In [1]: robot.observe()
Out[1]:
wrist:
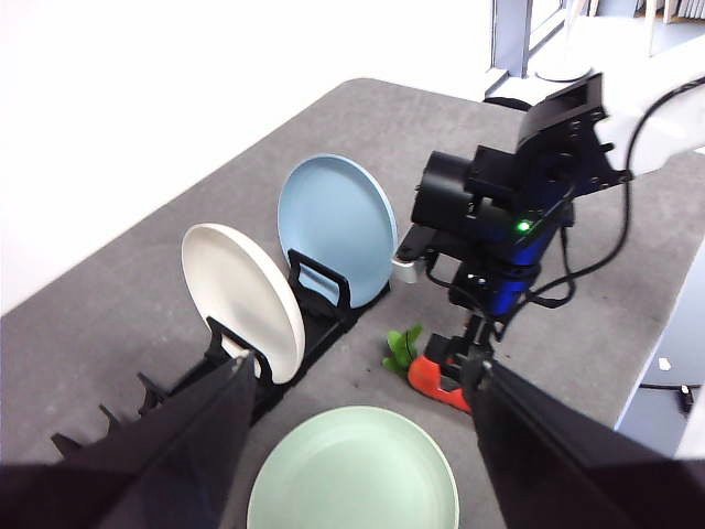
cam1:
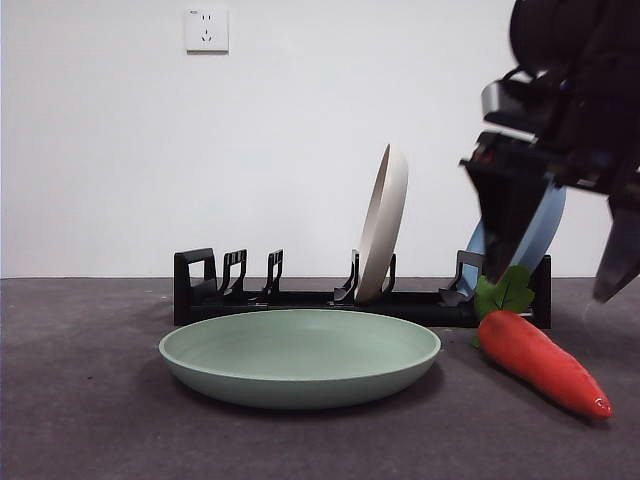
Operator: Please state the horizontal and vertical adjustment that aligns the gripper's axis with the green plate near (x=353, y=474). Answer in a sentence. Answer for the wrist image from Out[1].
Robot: Before approaching the green plate near (x=353, y=474), the arm must first move 8 mm to the left and 313 mm down.
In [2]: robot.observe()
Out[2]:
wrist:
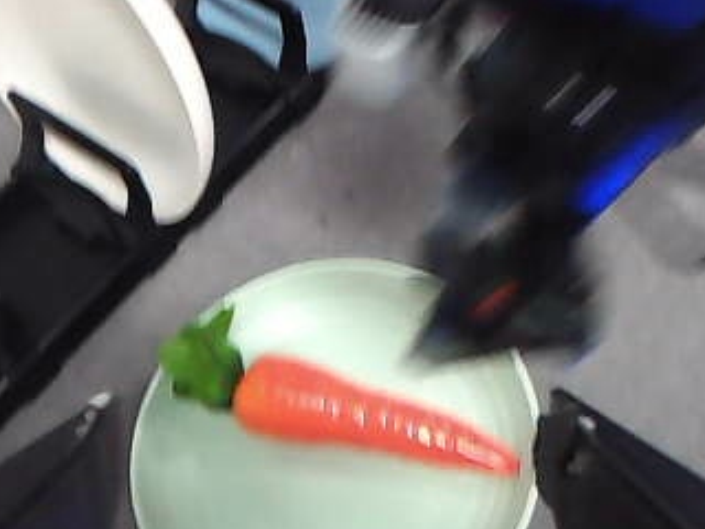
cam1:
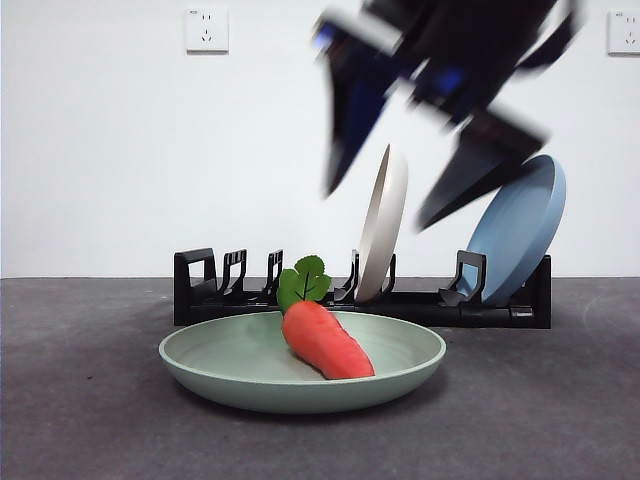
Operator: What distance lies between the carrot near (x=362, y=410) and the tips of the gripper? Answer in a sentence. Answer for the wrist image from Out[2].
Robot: Measured from the fingertips, the carrot near (x=362, y=410) is 364 mm away.
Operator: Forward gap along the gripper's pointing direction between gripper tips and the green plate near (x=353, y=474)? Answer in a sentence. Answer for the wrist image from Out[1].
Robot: The fingertips would draw level with the green plate near (x=353, y=474) after a forward move of 296 mm.
